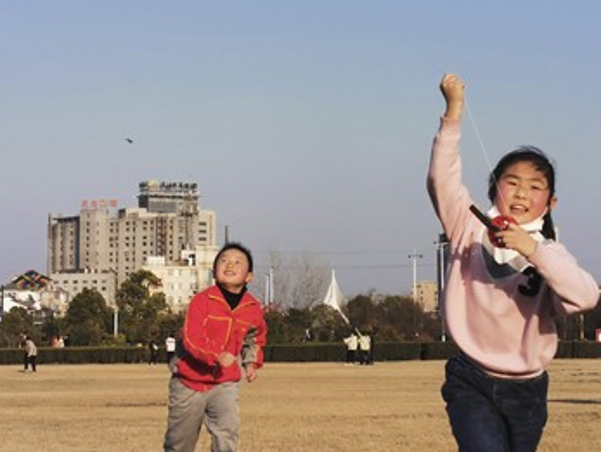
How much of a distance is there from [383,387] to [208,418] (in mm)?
20696

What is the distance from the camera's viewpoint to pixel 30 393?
28.8 m

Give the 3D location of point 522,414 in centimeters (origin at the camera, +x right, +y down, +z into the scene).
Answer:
(86, 73, 529)

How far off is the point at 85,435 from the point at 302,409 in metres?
5.22

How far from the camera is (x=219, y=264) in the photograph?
949cm

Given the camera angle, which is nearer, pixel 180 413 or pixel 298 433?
pixel 180 413

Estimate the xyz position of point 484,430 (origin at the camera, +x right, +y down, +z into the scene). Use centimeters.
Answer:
(70, 78, 523)

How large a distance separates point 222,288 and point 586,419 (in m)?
7.66

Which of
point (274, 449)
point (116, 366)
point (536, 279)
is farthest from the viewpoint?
point (116, 366)

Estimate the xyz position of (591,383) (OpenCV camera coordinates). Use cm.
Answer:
(605, 328, 2837)

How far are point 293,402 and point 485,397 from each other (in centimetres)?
1755

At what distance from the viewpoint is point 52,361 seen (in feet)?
222

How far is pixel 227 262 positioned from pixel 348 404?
1238 cm

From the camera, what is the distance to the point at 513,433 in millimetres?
5317

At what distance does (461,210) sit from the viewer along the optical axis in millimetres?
5343

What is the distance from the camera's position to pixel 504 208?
532 centimetres

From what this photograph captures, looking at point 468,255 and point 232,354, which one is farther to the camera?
point 232,354

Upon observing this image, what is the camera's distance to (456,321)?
530 cm

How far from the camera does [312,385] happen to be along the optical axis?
106 ft

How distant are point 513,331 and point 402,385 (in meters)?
25.6

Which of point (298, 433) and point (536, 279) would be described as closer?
point (536, 279)

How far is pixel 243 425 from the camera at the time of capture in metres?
16.4

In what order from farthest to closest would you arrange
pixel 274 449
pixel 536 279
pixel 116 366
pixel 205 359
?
pixel 116 366
pixel 274 449
pixel 205 359
pixel 536 279
